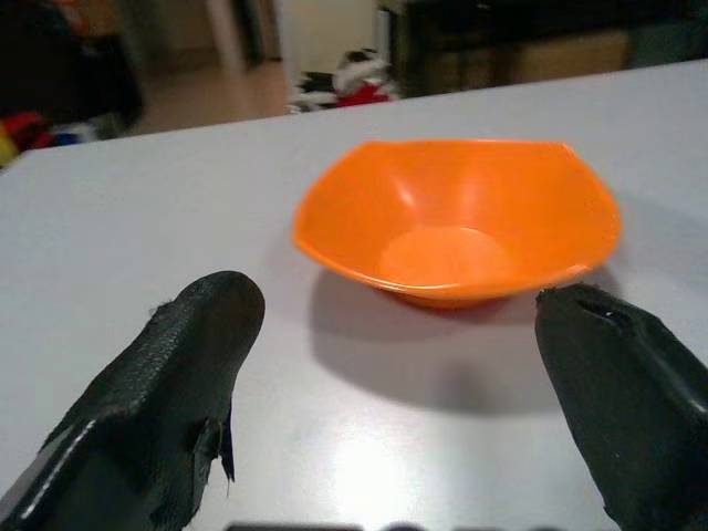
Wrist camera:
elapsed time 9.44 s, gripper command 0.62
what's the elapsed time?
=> 9.44 s
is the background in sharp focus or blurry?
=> blurry
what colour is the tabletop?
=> white
Work out how much farther the bowl at x=459, y=217 lies from the camera than the spot at x=351, y=397 does. In centimeters, please. No need to be exact. Spell it out.
=> Ten centimetres.
Work out how far the spot at x=197, y=483 is from the spot at x=384, y=443. In centimeters, please. No need to be exact. Spell it out.
=> Seventeen centimetres.
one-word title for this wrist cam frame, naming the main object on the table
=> Bowl
Find the depth of the spot at x=407, y=437. In centimeters, please. No need to be exact. Spell it out.
=> Twenty-three centimetres.
Estimate, in the real 3D scene, the distance from the bowl at x=459, y=217 to the spot at x=351, y=397. In centimeters, please. No need to be exact. Spell it out.
=> Seventeen centimetres.
